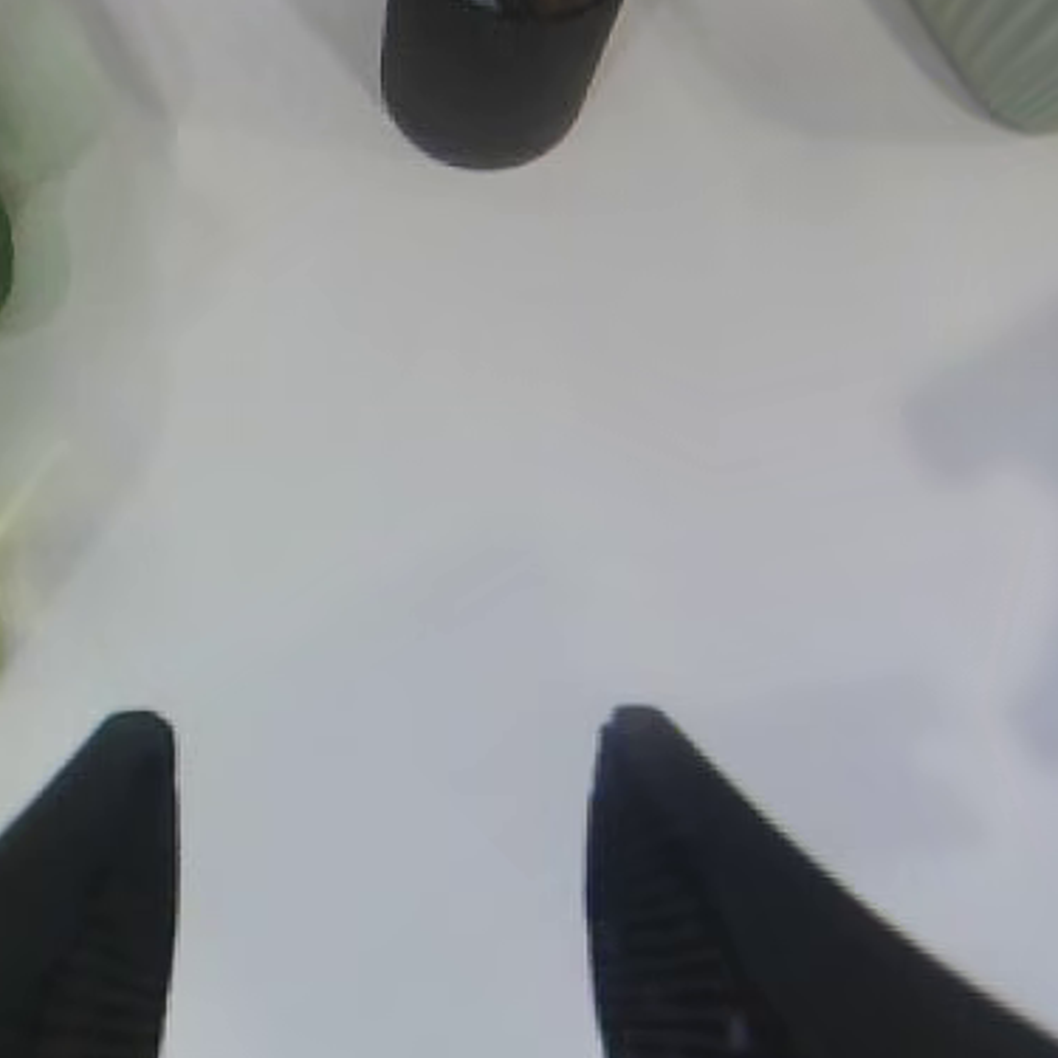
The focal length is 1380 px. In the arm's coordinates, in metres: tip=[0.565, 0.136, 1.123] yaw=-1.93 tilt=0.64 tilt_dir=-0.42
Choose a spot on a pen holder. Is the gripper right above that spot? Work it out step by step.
Pen holder: pixel (486, 88)
Spot straight below the gripper: (318, 826)
Gap right in the image ≈ 0.051 m
Gap up in the image ≈ 0.237 m
Image right, in the arm's axes = (cos(yaw), sin(yaw)) = (cos(-1.93), sin(-1.93)) = (-0.352, -0.936)
Image up, in the arm's axes = (-sin(yaw), cos(yaw)) = (0.936, -0.352)
Move = gap right · image right + gap up · image up = 0.051 · (-0.352, -0.936) + 0.237 · (0.936, -0.352) = (0.204, -0.131) m
Target = tip + move = (0.565, 0.136) + (0.204, -0.131) = (0.769, 0.005) m
Distance to move = √(0.204² + (-0.131)²) = 0.242 m
Lined up (within 0.02 m)? 0.242 ≥ 0.02, so no
